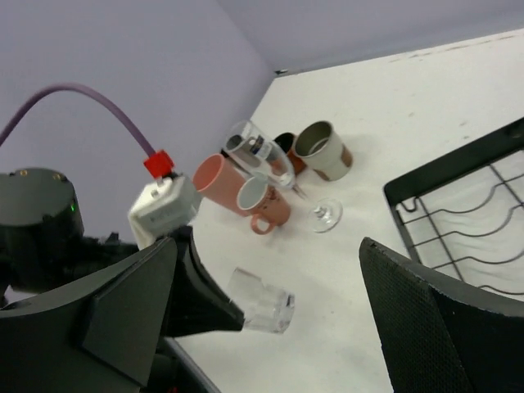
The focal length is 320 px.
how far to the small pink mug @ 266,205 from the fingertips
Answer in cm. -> 39.9 cm
